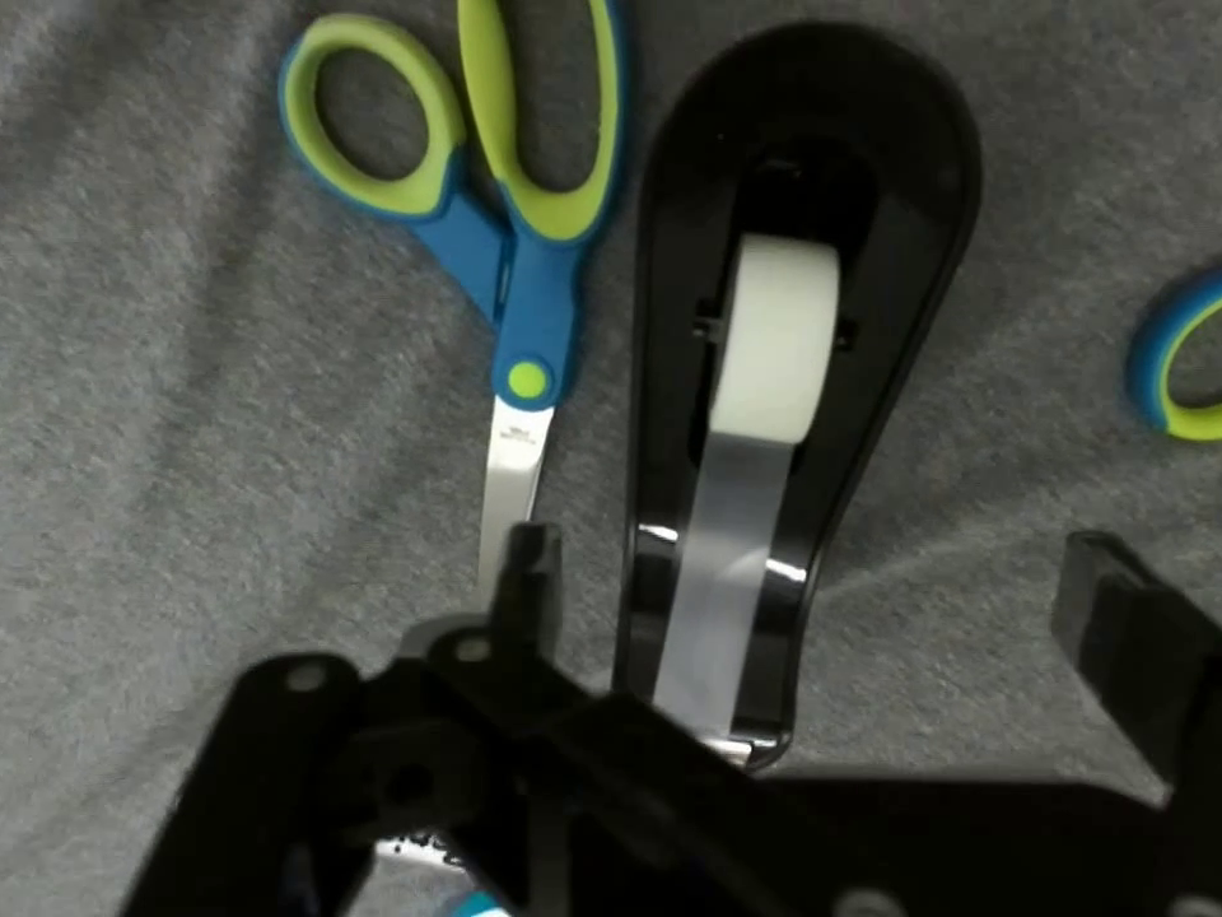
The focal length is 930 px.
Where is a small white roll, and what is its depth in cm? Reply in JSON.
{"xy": [788, 271], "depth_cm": 18.4}
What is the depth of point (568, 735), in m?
0.091
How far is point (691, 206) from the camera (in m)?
0.178
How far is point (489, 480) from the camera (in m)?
0.267
